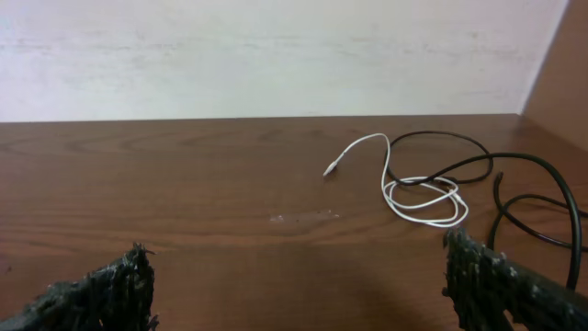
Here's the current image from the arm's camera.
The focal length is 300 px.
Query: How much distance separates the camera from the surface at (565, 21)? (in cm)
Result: 54.2 centimeters
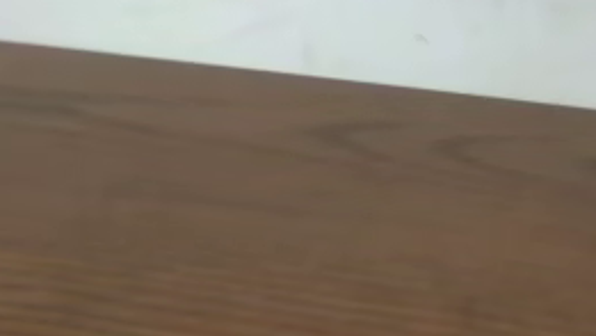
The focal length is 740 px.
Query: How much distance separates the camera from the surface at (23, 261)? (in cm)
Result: 39.2 centimeters
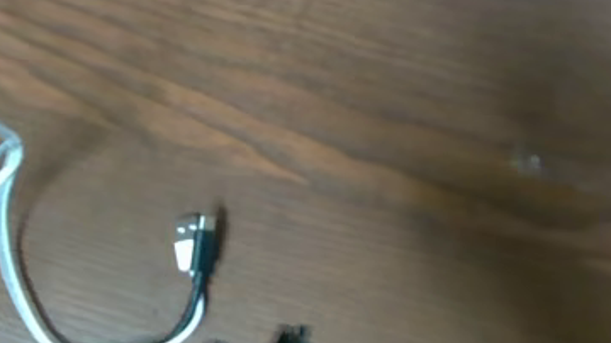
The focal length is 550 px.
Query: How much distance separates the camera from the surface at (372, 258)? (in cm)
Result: 27.9 centimeters
